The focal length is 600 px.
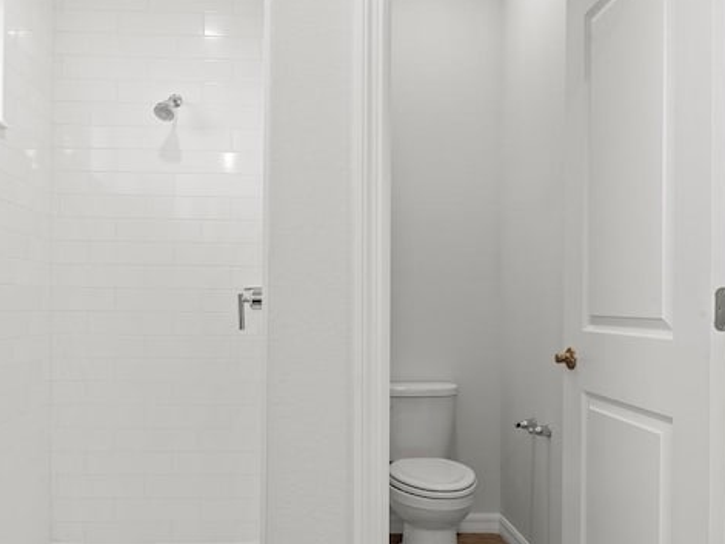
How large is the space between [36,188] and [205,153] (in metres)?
0.68

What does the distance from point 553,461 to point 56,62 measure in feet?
8.29

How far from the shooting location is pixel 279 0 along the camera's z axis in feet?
3.76

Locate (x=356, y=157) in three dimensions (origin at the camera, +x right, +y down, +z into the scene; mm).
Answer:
(-13, -216, 1140)

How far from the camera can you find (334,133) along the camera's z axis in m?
1.14

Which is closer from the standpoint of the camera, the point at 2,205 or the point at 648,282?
the point at 648,282

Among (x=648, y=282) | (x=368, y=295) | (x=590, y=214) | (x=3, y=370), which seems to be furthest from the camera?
(x=3, y=370)

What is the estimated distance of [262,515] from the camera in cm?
111

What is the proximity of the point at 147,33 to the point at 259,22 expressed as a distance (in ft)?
1.55

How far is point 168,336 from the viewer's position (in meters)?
2.45

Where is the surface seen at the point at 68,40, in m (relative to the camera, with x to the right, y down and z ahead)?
(-1.23, -0.96, 2.45)

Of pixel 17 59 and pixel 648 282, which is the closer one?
pixel 648 282

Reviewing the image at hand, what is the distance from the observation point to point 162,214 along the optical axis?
8.08 ft

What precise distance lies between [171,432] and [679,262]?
1982mm

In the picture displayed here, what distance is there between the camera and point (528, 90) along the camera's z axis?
252 centimetres

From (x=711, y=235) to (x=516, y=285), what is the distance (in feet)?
4.53

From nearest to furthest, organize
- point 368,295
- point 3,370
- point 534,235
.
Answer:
point 368,295, point 3,370, point 534,235

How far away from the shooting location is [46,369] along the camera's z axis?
2362 mm

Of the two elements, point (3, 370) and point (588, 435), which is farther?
point (3, 370)

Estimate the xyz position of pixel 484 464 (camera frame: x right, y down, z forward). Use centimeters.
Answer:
(55, 88, 273)

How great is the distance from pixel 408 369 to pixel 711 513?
63.4 inches

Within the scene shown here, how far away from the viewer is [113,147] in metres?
2.46

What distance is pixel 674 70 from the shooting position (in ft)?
4.33
